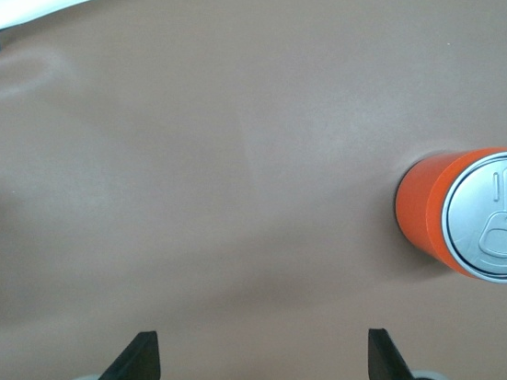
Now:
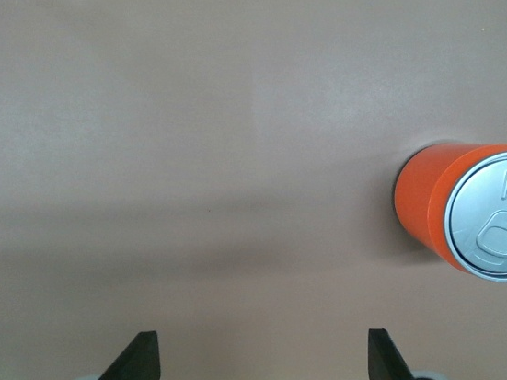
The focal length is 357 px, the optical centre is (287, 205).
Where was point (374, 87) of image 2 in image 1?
[356, 115]
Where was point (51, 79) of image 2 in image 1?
[60, 161]
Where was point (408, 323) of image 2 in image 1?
[436, 339]
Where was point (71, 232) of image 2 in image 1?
[94, 299]
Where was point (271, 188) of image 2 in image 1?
[276, 226]
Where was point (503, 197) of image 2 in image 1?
[496, 199]
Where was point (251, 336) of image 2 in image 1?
[281, 376]
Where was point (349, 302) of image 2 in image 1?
[372, 326]
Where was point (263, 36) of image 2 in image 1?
[245, 88]
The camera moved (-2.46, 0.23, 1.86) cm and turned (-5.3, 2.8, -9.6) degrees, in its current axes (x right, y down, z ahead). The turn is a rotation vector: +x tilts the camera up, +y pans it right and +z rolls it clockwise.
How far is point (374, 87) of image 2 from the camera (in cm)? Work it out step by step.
In image 1: (356, 115)
Lens distortion: small
With the camera's turn undone = (356, 115) rotated by (5.3, -2.8, 9.6) degrees = (357, 92)
Shift in x = 357 - 374 = -17 px
Pixels from centre = 357 - 287 = 70 px
Depth = (focal length × move right - pixels from centre × move ahead) / shift = (357 × (-2.46) - 70 × 1.86) / (-17) = (-878.22 - 130.2) / (-17) = -1008.42 / (-17) = 59.3 cm
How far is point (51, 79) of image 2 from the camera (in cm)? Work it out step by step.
In image 1: (60, 161)
Lens distortion: small
With the camera's turn undone = (60, 161) rotated by (5.3, -2.8, 9.6) degrees = (44, 84)
Shift in x = 44 - 51 = -7 px, too small to triangulate
Depth by eye ≈ 61.9 cm
